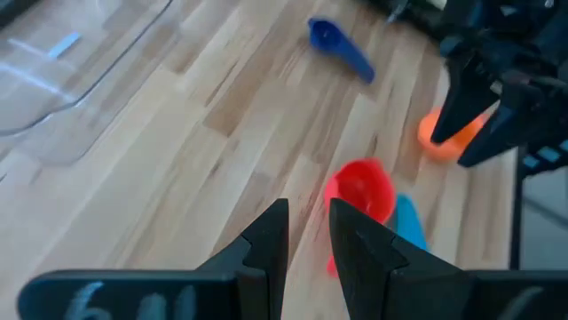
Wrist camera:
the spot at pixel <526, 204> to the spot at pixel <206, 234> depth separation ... 0.17 m
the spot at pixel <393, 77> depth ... 0.48 m
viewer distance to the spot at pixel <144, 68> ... 0.35 m
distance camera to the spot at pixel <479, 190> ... 0.46 m
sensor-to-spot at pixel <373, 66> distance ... 0.48 m
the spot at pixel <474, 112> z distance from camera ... 0.28 m
